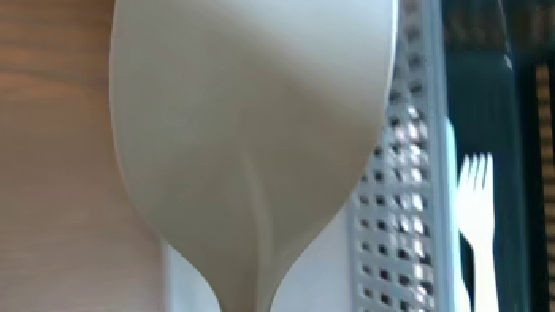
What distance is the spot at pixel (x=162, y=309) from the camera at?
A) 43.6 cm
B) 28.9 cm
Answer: B)
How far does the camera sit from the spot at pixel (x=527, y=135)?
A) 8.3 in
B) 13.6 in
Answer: B)
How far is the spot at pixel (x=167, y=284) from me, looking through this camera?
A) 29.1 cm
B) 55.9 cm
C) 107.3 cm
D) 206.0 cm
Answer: A)
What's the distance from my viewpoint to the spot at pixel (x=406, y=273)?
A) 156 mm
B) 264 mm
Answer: B)
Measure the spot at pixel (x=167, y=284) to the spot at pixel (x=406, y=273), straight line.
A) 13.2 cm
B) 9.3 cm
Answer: A)
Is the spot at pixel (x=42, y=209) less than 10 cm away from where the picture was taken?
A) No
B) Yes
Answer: A)
